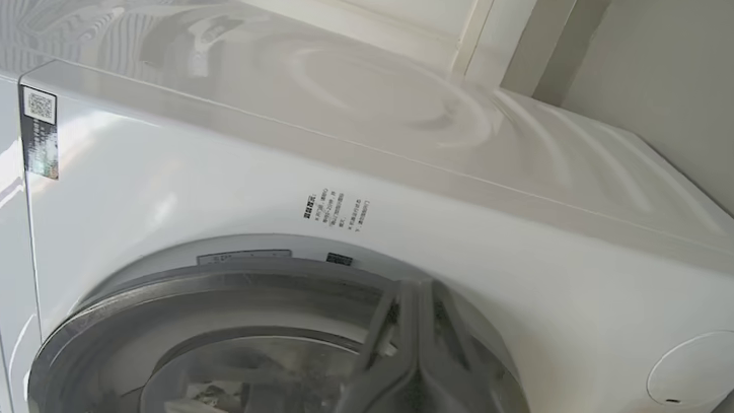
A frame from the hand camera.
Question: between pixel column 205, row 321 and pixel column 651, row 136 which is further from camera
Reply in plain English.
Answer: My answer is pixel column 651, row 136.

Question: Camera-to-pixel column 266, row 264 range? Roughly is fine. Reply in plain English.
Answer: 37 centimeters, roughly.

Question: Tell me the depth offset from pixel column 46, row 112 to pixel column 97, row 268. Roughly is fine. Reply in plain English.
Answer: Pixel column 97, row 268 is farther by 7 centimeters.

Question: Depth estimate for pixel column 146, row 51, please. Roughly is fine. Reply in plain English.
Answer: It's 42 centimeters away.

Question: i need the depth for pixel column 631, row 37
Roughly is fine. Reply in plain English.
Answer: Roughly 86 centimeters from the viewpoint.

Question: Could you tell me how far apart pixel column 266, row 264 and pixel column 631, row 37 really are? Roughly is fine. Reply in plain English.
Answer: The distance is about 81 centimeters.

Question: Roughly how far is pixel column 146, row 51 from pixel column 651, row 136 in the actual scene? Roughly is fine. Reply in plain English.
Answer: ~70 centimeters

